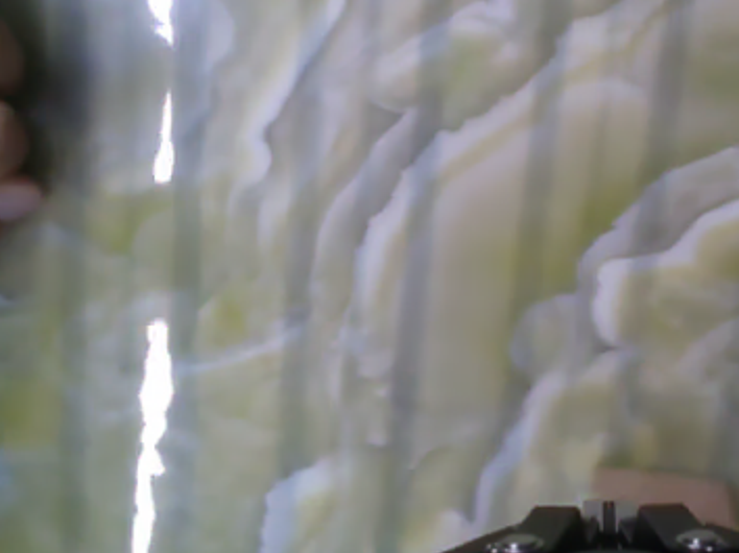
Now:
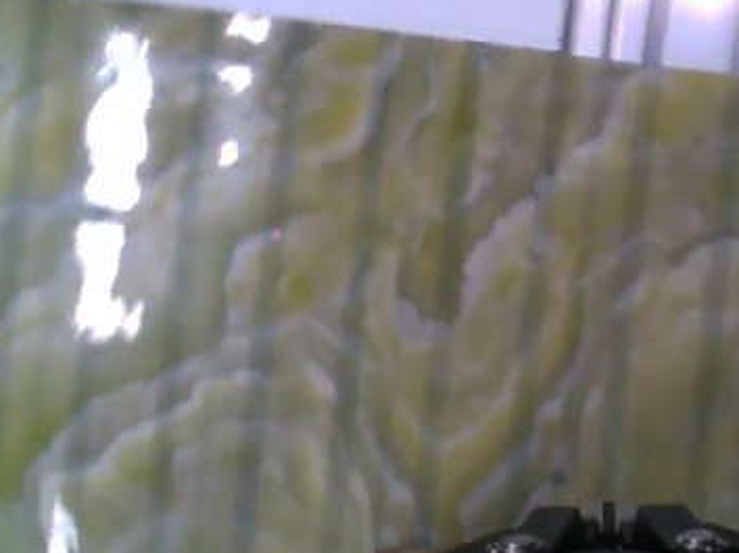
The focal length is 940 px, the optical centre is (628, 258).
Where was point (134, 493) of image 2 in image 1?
[721, 292]
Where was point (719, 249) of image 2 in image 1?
out of view
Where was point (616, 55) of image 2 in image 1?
out of view
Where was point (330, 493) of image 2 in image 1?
out of view
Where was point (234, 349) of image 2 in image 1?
out of view
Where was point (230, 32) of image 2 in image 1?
out of view
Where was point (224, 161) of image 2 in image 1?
out of view
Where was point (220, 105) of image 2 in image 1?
out of view
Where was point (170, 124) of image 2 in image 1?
out of view
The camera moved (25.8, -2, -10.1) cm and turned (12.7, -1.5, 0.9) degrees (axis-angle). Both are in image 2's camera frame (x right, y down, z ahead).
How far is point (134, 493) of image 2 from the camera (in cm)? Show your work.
In image 1: (721, 292)
Lens distortion: small
With the camera's turn undone = (721, 292) rotated by (-12.7, 1.5, -0.9) degrees = (752, 505)
Disparity in x = 752 − 134 = 618 px
Pixels from centre = 752 − 628 = 124 px
Depth = (focal length × move right − pixels from centre × move ahead) / disparity = (940 × 25.8 − 124 × (-10.1)) / 618 = (24252 − (-1252.4)) / 618 = 25504.4 / 618 = 41.3 cm
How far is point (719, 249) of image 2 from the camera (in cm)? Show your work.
In image 1: out of view, so can't triangulate
Depth by eye ≈ 40.7 cm
